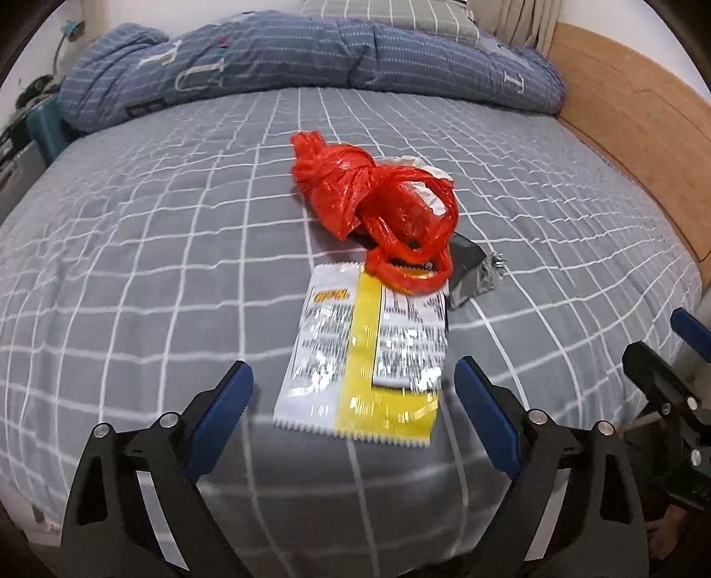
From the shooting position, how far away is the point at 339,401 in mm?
118

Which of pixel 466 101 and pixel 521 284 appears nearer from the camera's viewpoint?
pixel 521 284

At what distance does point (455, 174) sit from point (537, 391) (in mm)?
247

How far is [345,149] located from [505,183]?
23.7 cm

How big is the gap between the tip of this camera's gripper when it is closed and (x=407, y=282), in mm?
56

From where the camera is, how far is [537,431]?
0.197 ft

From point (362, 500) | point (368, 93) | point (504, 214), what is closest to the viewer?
point (362, 500)

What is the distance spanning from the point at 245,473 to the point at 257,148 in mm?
331

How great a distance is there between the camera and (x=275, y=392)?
0.409 feet

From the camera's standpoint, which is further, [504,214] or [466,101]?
[466,101]

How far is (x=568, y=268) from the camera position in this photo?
0.693 feet

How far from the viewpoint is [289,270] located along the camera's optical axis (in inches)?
7.03

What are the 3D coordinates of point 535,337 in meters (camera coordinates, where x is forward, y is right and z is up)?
(0.147, 0.119, -0.029)

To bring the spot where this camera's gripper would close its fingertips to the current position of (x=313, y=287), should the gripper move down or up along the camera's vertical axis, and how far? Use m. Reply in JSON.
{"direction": "up", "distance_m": 0.037}

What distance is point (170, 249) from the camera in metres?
0.181

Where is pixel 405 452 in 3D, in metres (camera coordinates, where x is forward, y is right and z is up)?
(0.109, 0.024, -0.074)

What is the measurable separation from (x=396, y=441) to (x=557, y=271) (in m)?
0.208

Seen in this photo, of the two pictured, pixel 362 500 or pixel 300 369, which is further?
pixel 300 369

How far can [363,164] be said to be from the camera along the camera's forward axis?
171mm

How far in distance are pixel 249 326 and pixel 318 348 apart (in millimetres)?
47

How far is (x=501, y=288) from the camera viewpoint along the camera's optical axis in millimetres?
176

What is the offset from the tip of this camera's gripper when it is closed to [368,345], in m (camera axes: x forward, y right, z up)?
(0.003, 0.008, 0.009)

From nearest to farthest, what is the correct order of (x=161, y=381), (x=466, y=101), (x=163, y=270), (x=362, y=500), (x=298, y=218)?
(x=362, y=500), (x=161, y=381), (x=163, y=270), (x=298, y=218), (x=466, y=101)

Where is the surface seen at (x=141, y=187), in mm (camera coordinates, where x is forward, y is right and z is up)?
(230, -245, 121)

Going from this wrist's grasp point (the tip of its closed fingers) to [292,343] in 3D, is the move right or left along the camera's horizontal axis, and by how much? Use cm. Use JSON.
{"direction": "left", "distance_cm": 3.3}

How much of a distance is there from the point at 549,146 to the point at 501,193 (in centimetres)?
52.4

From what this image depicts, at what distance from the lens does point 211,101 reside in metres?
0.512
